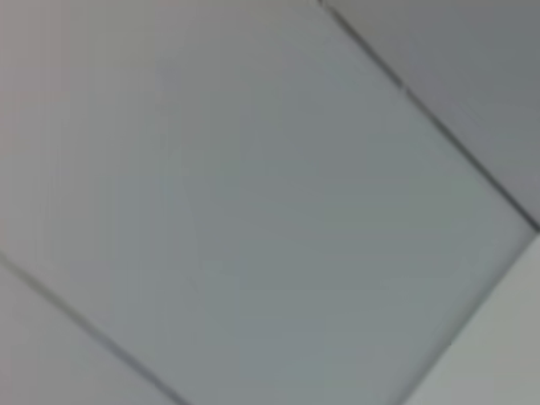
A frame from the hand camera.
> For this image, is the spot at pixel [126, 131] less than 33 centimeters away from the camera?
No
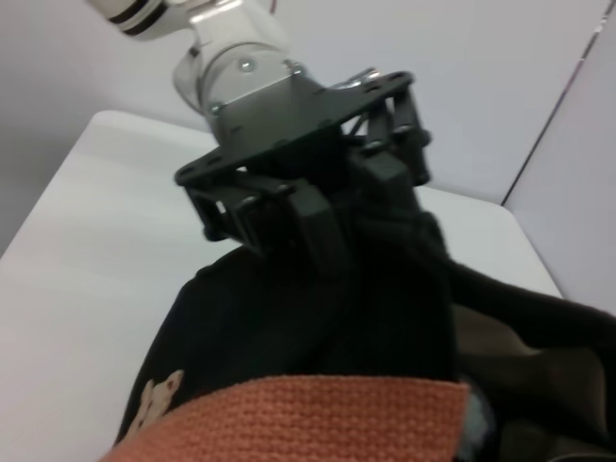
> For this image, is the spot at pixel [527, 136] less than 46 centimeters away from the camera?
No
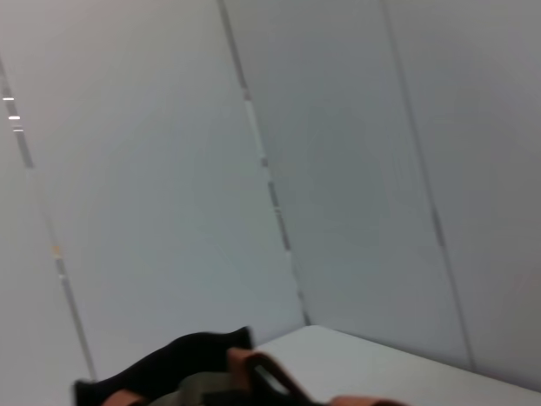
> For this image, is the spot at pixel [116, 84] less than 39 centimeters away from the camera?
No
